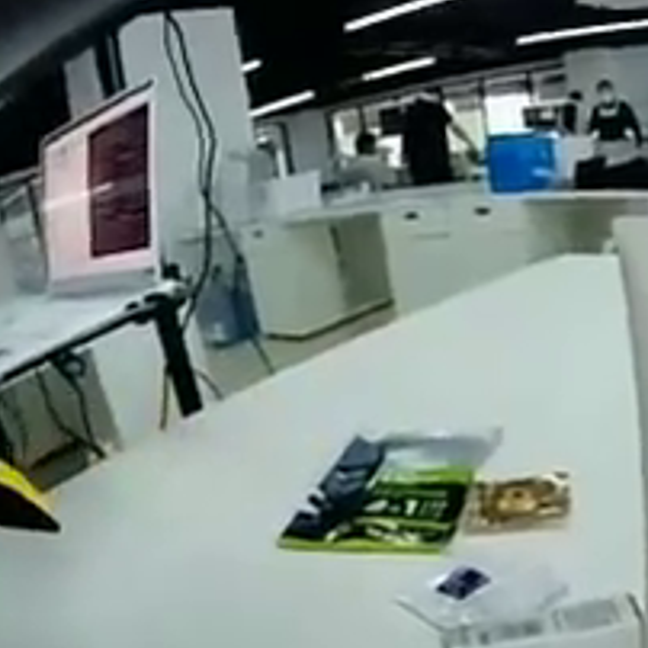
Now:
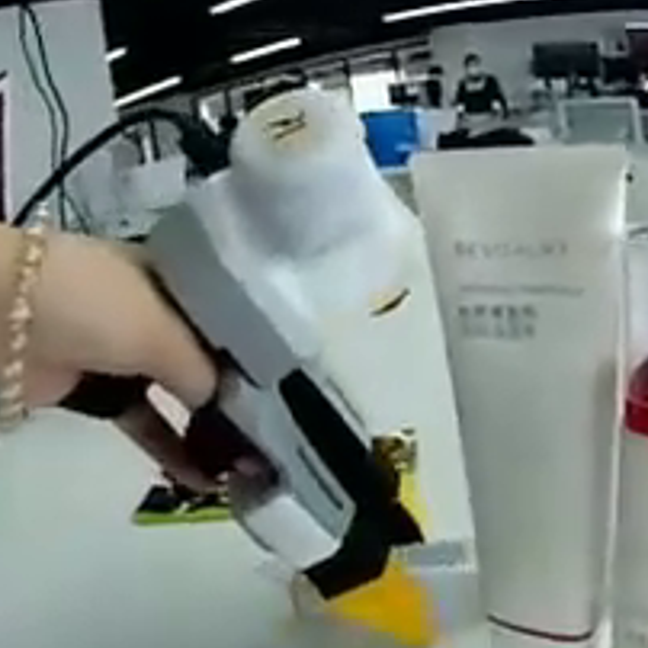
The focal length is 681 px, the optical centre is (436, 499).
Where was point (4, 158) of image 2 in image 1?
[150, 168]
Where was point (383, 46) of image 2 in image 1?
[517, 68]
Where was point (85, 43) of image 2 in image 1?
[221, 54]
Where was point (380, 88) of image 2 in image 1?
[514, 110]
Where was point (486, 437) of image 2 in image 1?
out of view
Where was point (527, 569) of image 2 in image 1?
out of view
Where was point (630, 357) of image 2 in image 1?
out of view
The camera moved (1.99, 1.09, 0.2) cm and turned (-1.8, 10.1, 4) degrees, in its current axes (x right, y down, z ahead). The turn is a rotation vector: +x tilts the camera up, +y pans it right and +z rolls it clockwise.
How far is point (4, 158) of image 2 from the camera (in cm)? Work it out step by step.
Same point in image 1: (150, 168)
Lens distortion: too large to triangulate
Estimated depth ≈ 55.6 cm
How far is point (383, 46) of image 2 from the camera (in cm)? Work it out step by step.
Same point in image 1: (517, 68)
Lens distortion: too large to triangulate
Estimated depth ≈ 497.6 cm
